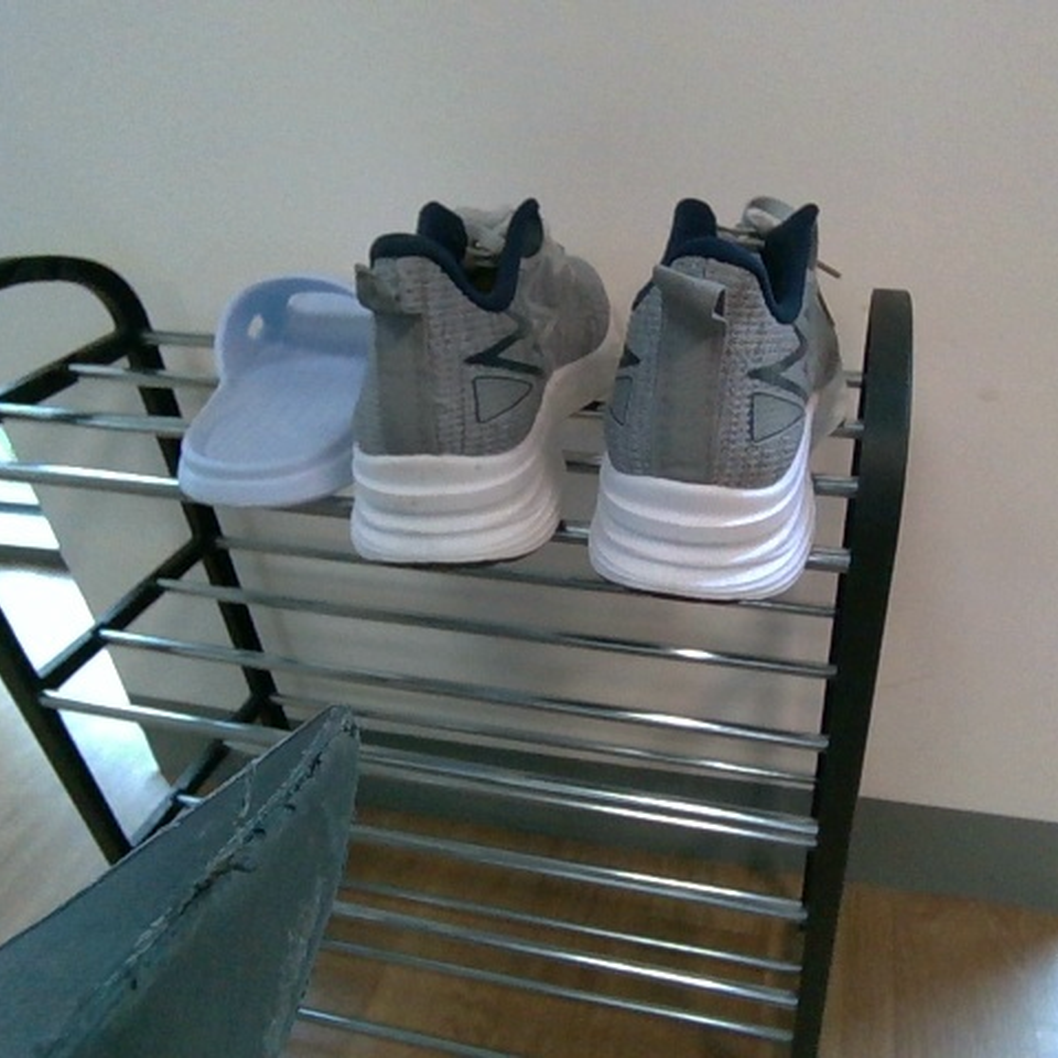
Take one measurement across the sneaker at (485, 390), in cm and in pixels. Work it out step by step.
Physical size ≈ 15.0 cm
Edge pixels: (481, 559), (490, 211)
Size in pixels = √((490 - 481)² + (559 - 211)²) = 348 px
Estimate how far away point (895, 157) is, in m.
0.476
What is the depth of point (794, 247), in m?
0.306
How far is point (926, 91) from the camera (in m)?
0.457
